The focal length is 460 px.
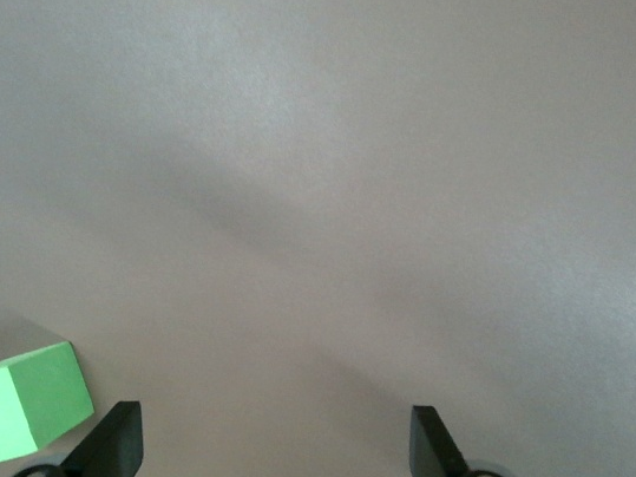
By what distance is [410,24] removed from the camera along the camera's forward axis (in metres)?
0.287

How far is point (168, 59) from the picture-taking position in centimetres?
30.7

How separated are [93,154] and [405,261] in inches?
9.02

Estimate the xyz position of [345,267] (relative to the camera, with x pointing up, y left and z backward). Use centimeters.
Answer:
(-2.0, -1.8, -30.7)

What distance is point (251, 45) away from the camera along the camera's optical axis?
29.9cm

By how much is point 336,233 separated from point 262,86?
107mm

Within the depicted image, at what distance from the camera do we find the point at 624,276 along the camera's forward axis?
28.8cm

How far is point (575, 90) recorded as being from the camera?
280 mm

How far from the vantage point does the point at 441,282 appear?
301mm

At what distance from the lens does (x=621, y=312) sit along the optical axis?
11.41 inches

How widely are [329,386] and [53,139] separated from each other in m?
0.263

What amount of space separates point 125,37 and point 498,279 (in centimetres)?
29.5

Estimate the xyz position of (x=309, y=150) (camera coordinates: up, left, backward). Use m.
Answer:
(0.057, 0.006, -0.302)

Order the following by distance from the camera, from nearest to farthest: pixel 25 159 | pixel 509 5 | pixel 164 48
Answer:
pixel 509 5 < pixel 164 48 < pixel 25 159

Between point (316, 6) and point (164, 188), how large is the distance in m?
0.156

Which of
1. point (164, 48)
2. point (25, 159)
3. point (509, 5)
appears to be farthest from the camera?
point (25, 159)

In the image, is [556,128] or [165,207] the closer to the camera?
[556,128]

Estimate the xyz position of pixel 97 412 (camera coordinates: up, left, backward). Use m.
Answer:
(-0.134, 0.170, -0.341)

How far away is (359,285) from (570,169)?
149 mm

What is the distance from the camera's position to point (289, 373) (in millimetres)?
320

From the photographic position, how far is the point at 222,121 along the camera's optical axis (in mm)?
307

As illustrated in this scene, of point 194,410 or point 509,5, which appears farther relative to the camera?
point 194,410
